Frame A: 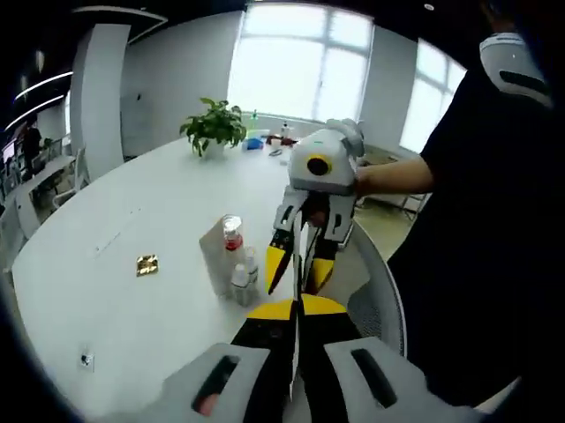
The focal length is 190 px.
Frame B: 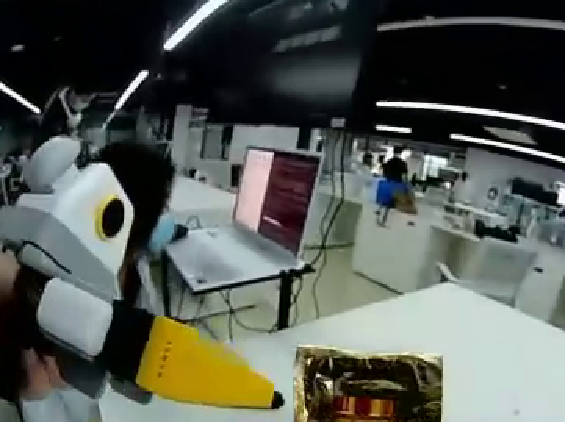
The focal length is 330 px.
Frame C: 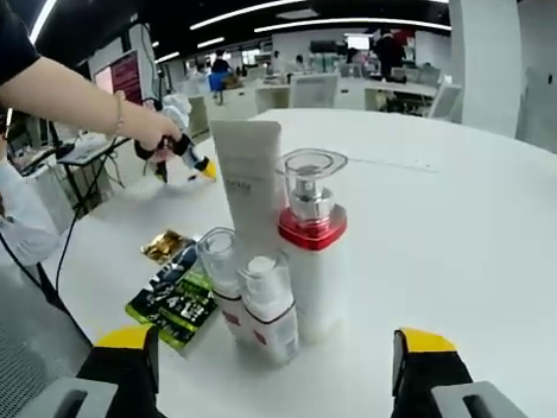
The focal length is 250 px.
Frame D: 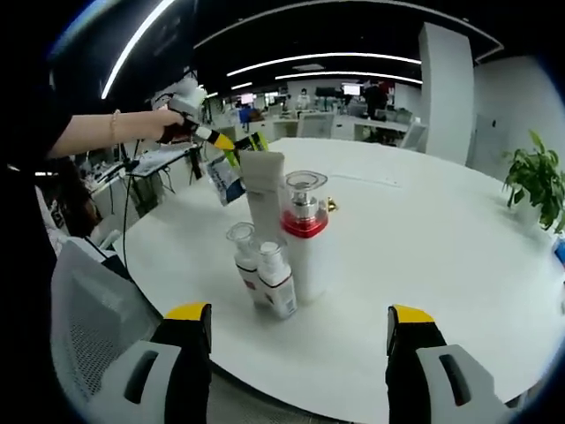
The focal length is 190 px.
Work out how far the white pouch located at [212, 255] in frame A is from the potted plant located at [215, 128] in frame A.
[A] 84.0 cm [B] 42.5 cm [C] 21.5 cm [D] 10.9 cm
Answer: A
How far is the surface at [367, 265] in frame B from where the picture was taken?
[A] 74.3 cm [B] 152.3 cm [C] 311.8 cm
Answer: C
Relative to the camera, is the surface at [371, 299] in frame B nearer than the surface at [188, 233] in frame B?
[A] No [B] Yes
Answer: A
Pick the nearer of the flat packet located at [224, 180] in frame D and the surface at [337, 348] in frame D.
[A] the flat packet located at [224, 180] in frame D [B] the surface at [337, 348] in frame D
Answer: B
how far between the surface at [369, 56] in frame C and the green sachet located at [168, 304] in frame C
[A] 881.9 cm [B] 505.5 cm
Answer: B
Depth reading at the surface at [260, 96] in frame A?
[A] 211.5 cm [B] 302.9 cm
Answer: A
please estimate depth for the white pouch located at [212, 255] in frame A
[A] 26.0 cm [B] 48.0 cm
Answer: A
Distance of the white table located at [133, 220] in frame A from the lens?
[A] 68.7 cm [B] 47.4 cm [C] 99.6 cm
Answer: B
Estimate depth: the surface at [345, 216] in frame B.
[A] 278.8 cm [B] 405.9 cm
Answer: B
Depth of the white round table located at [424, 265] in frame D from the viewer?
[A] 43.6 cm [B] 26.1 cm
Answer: B
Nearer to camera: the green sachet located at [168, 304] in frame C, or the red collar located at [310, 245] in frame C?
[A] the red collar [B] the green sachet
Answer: A
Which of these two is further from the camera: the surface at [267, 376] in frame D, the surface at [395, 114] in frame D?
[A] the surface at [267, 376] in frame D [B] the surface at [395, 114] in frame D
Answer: B
